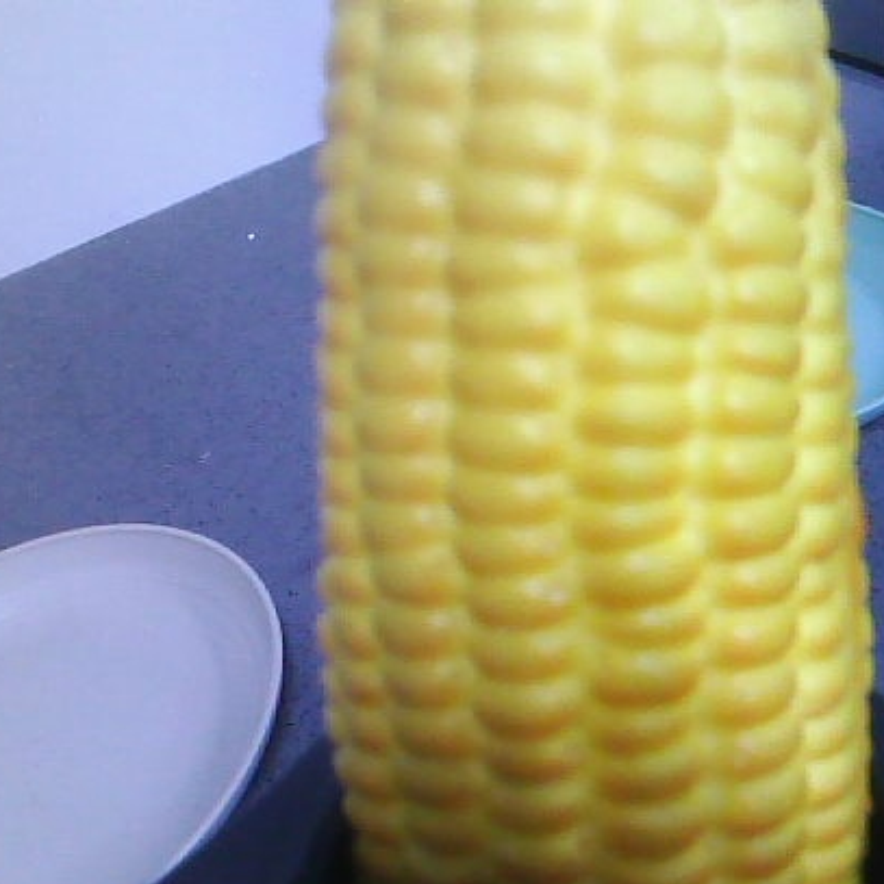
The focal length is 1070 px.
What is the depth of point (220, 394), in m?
0.582
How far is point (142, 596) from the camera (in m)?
0.459
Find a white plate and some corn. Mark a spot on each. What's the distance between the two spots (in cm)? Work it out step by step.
White plate: pixel (111, 657), depth ≈ 44.4 cm
Corn: pixel (598, 620), depth ≈ 7.6 cm
Gap across the image ≈ 20.8 cm
Depth gap = 44.4 - 7.6 = 36.8 cm
Total distance = √(gap across the image² + depth gap²) = √(20.8² + 36.8²) = 42.3 cm
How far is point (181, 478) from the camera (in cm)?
53.5
